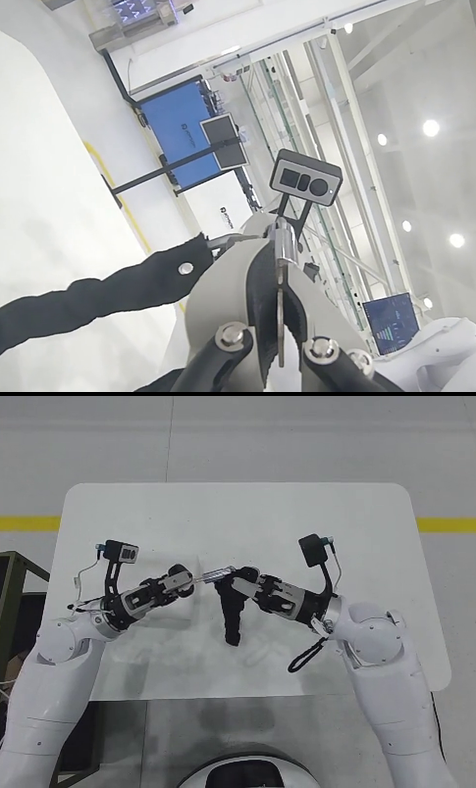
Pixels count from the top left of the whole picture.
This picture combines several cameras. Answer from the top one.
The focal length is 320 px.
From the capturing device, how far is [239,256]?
0.377ft

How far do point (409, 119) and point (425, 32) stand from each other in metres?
1.07

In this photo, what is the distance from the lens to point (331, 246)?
5.34m

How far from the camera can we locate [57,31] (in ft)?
9.85

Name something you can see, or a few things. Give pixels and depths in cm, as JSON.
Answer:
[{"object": "thin silver key", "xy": [280, 310], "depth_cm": 11.2}]

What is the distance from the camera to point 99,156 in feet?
8.64

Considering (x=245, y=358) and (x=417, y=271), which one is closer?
(x=245, y=358)

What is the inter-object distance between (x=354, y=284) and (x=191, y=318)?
5.75 m

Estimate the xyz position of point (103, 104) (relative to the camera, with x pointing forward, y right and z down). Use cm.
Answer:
(329.4, -125.4, -84.2)

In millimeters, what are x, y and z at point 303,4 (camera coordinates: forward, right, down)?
(3894, 748, -2146)

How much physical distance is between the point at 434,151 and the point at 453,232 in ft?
4.01

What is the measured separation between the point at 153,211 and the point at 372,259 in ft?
12.64

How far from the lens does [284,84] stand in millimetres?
4954

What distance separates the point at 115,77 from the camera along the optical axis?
3.96 meters

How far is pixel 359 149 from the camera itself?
5061 millimetres

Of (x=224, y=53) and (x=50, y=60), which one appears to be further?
(x=224, y=53)

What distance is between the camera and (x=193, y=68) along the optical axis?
4120 millimetres
